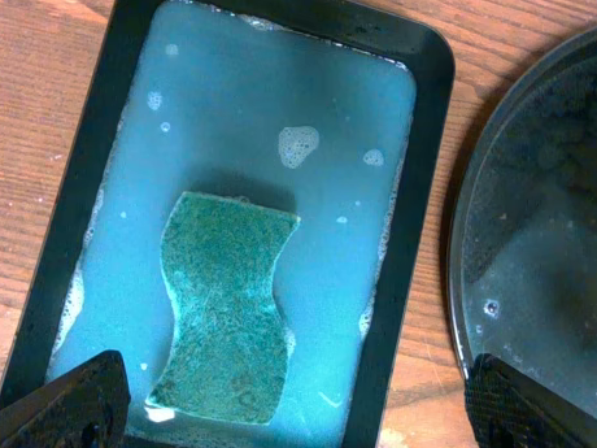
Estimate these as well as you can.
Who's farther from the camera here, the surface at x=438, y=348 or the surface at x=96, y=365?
The surface at x=438, y=348
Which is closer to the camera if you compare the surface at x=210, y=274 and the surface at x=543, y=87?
The surface at x=210, y=274
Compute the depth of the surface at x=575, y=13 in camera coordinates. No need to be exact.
300 mm
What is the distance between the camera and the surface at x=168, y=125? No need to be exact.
247 mm
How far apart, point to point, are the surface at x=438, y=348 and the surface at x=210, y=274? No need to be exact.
153 mm
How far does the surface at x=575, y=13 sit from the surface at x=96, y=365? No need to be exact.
369 mm
